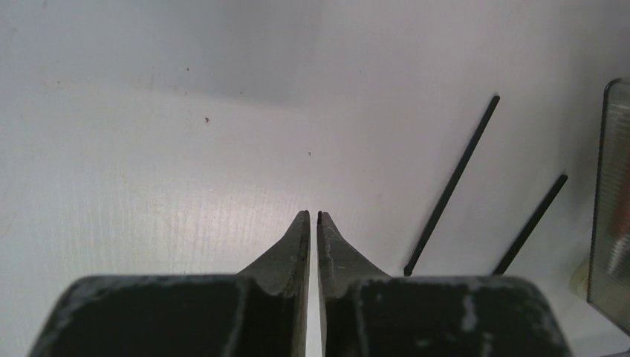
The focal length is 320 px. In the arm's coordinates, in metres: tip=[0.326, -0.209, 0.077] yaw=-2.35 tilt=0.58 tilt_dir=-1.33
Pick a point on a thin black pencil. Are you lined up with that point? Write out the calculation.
Thin black pencil: pixel (449, 189)
Where the gripper would land: (280, 168)
Error right in the image ≈ 0.138 m
Error up in the image ≈ -0.035 m
Image right, in the arm's axes = (cos(yaw), sin(yaw)) = (cos(-2.35), sin(-2.35)) = (-0.703, -0.711)
Image up, in the arm's axes = (-sin(yaw), cos(yaw)) = (0.711, -0.703)
Move = error right × image right + error up × image up = 0.138 × (-0.703, -0.711) + (-0.035) × (0.711, -0.703) = (-0.122, -0.074) m
New position = tip + move = (0.326, -0.209) + (-0.122, -0.074) = (0.204, -0.283) m
Distance to move = √((-0.122)² + (-0.074)²) = 0.143 m
Lined up (within 0.02 m)? 0.143 ≥ 0.02, so no
